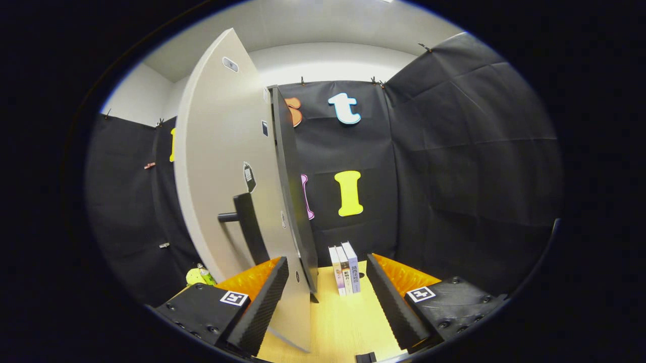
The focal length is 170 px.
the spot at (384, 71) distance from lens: 38.4 inches
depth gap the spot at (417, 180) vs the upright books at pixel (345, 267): 12.9 inches
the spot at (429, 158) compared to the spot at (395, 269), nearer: the spot at (395, 269)
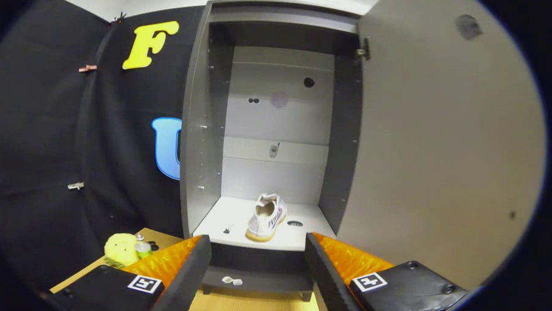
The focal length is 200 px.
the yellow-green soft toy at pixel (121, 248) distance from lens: 18.8 inches
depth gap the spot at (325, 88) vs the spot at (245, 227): 6.3 inches
